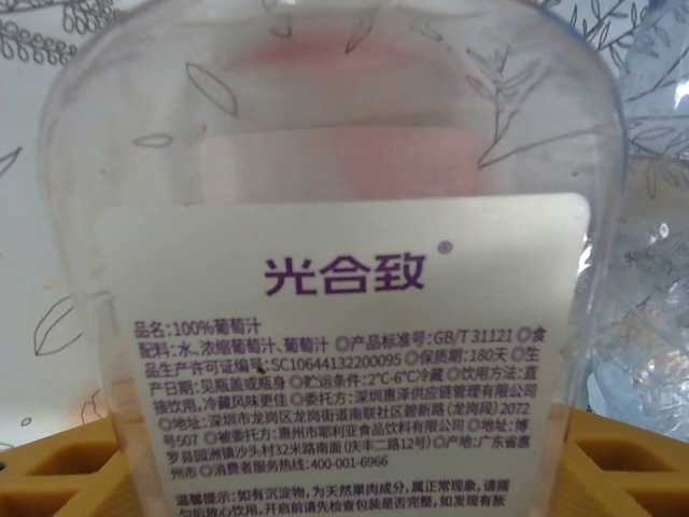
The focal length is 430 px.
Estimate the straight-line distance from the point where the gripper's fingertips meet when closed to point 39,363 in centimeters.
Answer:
7.0

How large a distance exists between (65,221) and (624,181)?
113mm

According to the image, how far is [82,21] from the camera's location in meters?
0.070

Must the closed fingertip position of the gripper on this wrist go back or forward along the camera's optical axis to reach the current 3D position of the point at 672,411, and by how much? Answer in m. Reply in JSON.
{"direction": "forward", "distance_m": 0.026}

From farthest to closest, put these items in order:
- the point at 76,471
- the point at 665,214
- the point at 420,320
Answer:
1. the point at 665,214
2. the point at 76,471
3. the point at 420,320

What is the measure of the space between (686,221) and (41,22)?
136 mm

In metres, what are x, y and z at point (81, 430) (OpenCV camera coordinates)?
(-0.046, 0.031, 0.075)

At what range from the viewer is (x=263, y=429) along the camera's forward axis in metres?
0.055

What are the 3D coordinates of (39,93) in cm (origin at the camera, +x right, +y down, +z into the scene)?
(-5.3, -2.9, 7.4)

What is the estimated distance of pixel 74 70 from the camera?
7.1cm

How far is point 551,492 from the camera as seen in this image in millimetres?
66

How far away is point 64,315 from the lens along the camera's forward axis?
90 mm

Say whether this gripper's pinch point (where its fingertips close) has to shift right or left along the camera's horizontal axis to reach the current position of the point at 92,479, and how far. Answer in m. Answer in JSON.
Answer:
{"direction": "left", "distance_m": 0.037}

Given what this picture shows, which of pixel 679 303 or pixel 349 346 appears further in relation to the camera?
pixel 679 303

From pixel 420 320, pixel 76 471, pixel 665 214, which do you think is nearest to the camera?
pixel 420 320

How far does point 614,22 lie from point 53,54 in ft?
0.333

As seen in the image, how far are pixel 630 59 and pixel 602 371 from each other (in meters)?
0.076

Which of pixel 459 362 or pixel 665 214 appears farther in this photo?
pixel 665 214

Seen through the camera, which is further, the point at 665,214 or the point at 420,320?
the point at 665,214

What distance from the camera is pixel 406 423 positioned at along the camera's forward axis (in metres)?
0.055

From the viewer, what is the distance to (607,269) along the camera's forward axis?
0.098 meters

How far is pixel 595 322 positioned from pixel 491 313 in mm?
69

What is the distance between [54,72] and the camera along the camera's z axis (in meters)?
0.073

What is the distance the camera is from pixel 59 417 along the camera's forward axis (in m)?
0.100

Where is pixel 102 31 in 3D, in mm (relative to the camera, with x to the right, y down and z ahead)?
(-39, -38, 70)

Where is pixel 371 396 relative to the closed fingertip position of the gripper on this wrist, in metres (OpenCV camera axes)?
(0.002, -0.017, -0.039)

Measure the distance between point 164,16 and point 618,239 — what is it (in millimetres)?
104
